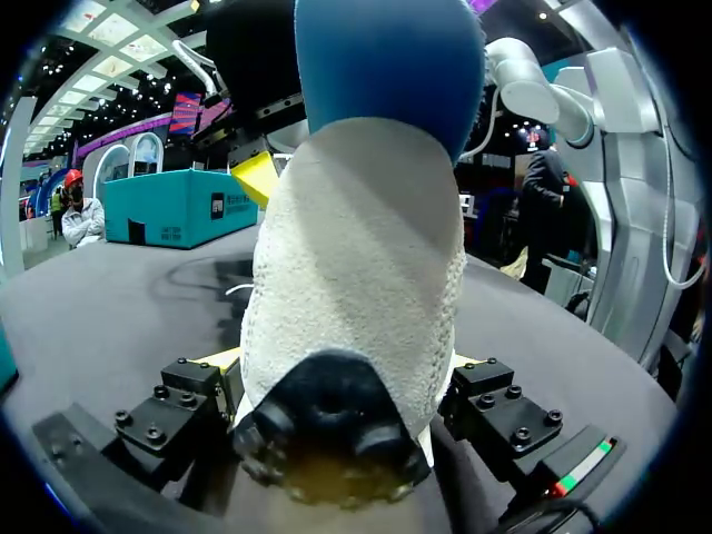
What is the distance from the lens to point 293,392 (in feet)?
0.160

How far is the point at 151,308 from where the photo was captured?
0.533ft

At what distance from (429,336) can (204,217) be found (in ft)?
1.505

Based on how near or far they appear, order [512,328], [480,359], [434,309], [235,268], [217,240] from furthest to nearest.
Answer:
[217,240] → [235,268] → [512,328] → [480,359] → [434,309]

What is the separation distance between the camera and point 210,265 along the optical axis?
29.7 centimetres

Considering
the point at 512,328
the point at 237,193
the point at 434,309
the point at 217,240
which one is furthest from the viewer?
the point at 237,193

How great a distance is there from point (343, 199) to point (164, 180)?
0.435 meters

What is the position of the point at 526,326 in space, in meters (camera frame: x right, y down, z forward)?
(0.204, 0.069, 0.205)

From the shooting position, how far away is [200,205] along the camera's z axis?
1.207 feet

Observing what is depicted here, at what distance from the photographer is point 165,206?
1.060ft

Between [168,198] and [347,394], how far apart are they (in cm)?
44.6

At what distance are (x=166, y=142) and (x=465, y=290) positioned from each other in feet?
20.927

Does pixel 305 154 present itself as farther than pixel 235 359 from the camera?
No

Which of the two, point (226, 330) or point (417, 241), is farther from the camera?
point (226, 330)

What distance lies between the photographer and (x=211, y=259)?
319 millimetres

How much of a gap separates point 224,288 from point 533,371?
1.013 feet

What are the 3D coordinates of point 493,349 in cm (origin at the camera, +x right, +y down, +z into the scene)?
(12.5, 7.2, 16.5)

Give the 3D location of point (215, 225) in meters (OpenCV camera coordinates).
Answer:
(-0.277, -0.086, 0.433)

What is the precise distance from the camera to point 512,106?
1.054 ft

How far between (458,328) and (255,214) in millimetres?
642

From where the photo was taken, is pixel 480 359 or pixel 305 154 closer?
pixel 305 154

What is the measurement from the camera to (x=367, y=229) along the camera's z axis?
0.188ft

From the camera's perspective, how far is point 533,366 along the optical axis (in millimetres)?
137
